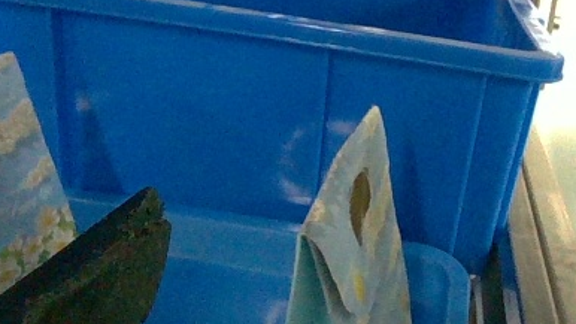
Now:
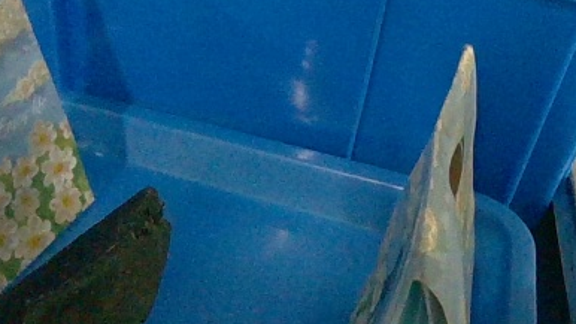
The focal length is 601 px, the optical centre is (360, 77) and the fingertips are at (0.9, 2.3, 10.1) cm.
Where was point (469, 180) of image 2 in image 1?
[386, 212]
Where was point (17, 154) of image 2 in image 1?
[27, 233]
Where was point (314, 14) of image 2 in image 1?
[273, 103]
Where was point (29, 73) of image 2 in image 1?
[38, 166]
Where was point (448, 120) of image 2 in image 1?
[349, 152]
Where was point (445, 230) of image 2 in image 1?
[333, 214]
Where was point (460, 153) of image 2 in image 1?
[366, 180]
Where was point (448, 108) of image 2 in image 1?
[349, 145]
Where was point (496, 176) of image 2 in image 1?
[439, 230]
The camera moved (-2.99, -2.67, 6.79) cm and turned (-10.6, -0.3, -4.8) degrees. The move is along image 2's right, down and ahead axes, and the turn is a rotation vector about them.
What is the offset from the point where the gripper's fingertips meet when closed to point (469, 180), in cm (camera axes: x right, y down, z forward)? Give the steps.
In image 1: (386, 212)
Lens distortion: small
Corrected for the turn = (386, 212) rotated by (10.6, 0.3, 4.8) degrees = (382, 101)
Disparity in x = 382 - 469 = -87 px
Pixels from centre = 382 - 360 = 22 px
Depth = (focal length * move right - pixels from centre * move ahead) / disparity = (601 * (-2.99) - 22 * 6.79) / (-87) = (-1796.99 - 149.38) / (-87) = -1946.37 / (-87) = 22.4 cm
Right of the camera = (x - centre x) * depth / focal length = (469 - 360) * 22.4 / 601 = 4.1 cm
Down from the camera = (y - centre y) * depth / focal length = (180 - 77) * 22.4 / 601 = 3.8 cm
From the fingertips = (right, down, depth) - fingertips = (4.1, 3.8, 22.4) - (0.9, 2.3, 10.1) = (3.2, 1.5, 12.3) cm
Between the fingers? no
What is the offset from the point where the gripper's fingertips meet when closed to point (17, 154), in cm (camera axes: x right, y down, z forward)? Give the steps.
In image 1: (27, 233)
Lens distortion: small
Corrected for the turn = (27, 233) rotated by (10.6, 0.3, 4.8) degrees = (33, 91)
Disparity in y = 91 - 154 = -63 px
Pixels from centre = 91 - 77 = 14 px
Depth = (focal length * move down - pixels from centre * move ahead) / disparity = (601 * (-2.67) - 14 * 6.79) / (-63) = (-1604.67 - 95.06) / (-63) = -1699.73 / (-63) = 27.0 cm
Right of the camera = (x - centre x) * depth / focal length = (17 - 360) * 27.0 / 601 = -15.4 cm
Down from the camera = (y - centre y) * depth / focal length = (154 - 77) * 27.0 / 601 = 3.5 cm
From the fingertips = (right, down, depth) - fingertips = (-15.4, 3.5, 27.0) - (0.9, 2.3, 10.1) = (-16.3, 1.2, 16.9) cm
Between the fingers? no
